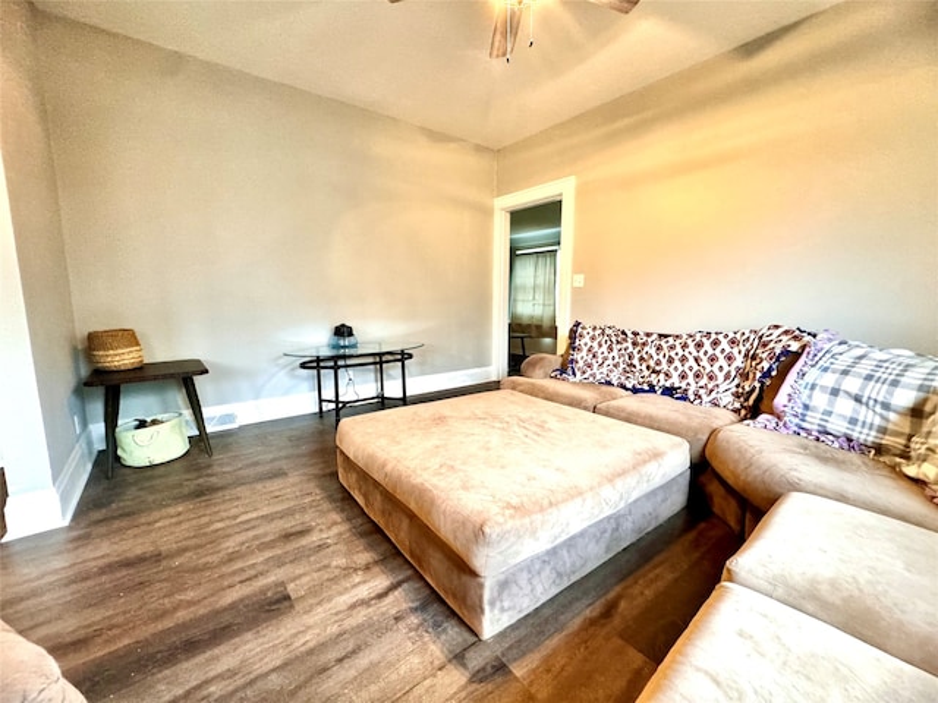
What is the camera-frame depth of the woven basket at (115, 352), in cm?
237.1
